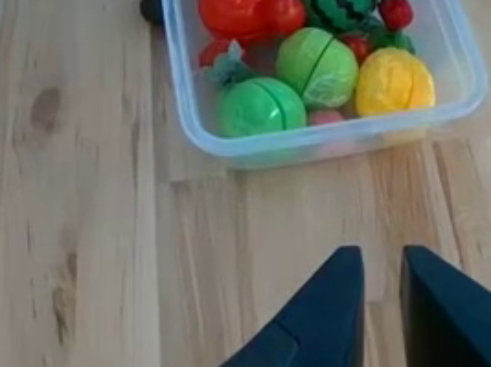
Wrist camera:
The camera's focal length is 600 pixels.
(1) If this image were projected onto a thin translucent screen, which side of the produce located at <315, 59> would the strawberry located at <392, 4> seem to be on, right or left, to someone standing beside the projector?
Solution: Right
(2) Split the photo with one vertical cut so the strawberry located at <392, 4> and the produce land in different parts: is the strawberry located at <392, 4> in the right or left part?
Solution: Right
